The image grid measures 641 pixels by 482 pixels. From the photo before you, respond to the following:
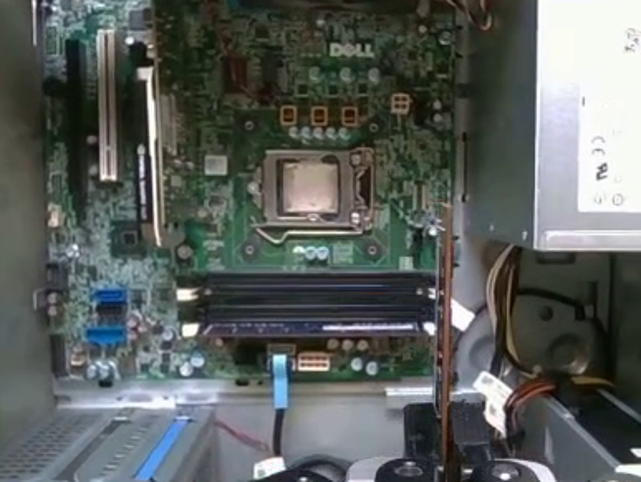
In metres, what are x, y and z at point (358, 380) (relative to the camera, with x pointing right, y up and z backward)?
(0.025, -0.090, -0.421)

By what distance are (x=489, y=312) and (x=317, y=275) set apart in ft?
0.374

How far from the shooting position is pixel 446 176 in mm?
400

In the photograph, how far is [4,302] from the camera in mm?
362

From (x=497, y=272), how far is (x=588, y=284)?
0.224ft

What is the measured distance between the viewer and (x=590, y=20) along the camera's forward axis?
0.832 ft

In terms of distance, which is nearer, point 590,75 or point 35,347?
point 590,75

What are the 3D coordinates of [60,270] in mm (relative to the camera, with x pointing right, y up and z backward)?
(-152, -18, -404)

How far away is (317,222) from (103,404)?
17.7 centimetres

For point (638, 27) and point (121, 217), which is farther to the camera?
point (121, 217)

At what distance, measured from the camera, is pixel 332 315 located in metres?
0.399

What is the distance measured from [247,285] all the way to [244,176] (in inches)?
2.60

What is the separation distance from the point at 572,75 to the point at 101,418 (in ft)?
1.058

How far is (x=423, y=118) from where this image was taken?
0.398 m

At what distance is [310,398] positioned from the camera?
0.429 metres

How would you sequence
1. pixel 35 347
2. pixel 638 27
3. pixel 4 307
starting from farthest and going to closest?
pixel 35 347, pixel 4 307, pixel 638 27

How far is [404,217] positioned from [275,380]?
125 mm

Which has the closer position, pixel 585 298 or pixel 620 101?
pixel 620 101

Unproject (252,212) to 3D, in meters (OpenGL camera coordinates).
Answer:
(-0.040, 0.017, -0.405)

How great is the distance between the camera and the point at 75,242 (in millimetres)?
409

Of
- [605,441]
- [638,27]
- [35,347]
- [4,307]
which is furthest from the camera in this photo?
[35,347]

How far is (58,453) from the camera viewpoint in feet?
1.144

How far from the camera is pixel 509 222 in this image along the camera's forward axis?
298 mm
